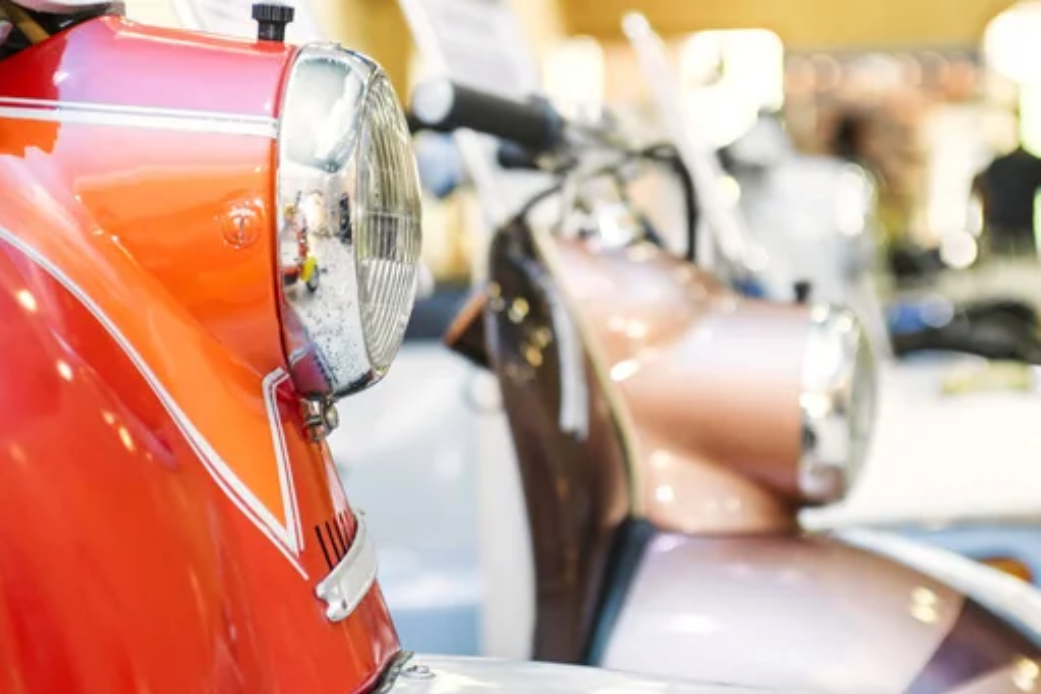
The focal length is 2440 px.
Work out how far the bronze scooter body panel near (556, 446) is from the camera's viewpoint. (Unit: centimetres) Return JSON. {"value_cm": 172.4}
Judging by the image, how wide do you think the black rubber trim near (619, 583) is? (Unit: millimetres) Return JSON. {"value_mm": 17}
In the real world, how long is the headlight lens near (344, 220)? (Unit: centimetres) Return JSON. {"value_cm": 16.7}
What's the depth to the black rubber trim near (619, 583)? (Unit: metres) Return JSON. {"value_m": 1.708}
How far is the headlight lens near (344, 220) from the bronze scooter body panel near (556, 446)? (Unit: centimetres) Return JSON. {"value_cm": 56.9}
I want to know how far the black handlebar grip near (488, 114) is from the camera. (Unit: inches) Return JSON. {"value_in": 65.8}
